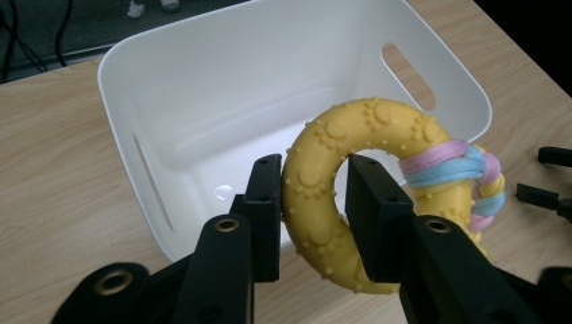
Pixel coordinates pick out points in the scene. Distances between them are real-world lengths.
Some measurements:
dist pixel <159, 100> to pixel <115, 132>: 4 inches
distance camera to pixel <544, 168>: 15 inches
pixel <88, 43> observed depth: 43 inches
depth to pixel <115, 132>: 7 inches
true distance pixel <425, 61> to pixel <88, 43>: 50 inches
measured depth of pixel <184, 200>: 12 inches
